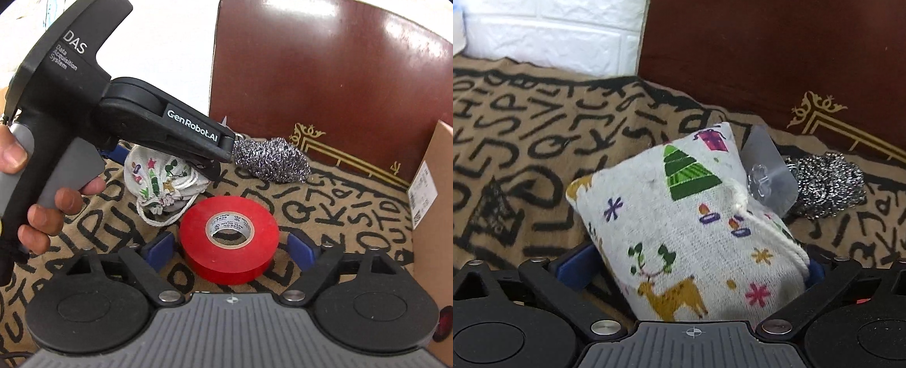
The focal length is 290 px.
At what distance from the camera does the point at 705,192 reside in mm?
120

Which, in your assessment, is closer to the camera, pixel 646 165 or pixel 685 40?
pixel 646 165

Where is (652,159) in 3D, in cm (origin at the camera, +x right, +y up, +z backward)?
(-1.3, 1.2, -14.2)

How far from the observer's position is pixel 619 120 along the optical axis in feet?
0.708

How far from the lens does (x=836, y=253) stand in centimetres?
17.8

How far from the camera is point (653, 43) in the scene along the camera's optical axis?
238mm

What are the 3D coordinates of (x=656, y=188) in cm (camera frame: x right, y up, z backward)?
(-1.0, -0.2, -12.7)

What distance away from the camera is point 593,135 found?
20.4 cm

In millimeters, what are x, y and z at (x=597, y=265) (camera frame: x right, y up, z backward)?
(-40, -40, -135)

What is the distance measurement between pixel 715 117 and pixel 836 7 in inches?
5.58

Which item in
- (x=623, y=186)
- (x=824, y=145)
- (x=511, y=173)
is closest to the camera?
(x=623, y=186)

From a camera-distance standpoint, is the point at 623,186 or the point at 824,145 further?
the point at 824,145

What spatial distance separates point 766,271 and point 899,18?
0.239m

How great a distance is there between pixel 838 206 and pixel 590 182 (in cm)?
15.7

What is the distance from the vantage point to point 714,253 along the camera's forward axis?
0.105 m

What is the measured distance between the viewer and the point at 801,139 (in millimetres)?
245

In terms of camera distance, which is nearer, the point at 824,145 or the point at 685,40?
the point at 685,40

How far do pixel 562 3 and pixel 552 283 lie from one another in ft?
0.859

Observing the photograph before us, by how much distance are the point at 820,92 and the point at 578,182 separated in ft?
0.726

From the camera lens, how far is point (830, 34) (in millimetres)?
195

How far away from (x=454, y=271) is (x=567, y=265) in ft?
0.290

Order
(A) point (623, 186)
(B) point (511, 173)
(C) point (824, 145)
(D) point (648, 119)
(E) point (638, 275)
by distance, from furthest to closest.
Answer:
(C) point (824, 145), (D) point (648, 119), (B) point (511, 173), (A) point (623, 186), (E) point (638, 275)

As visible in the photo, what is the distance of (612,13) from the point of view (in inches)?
9.10
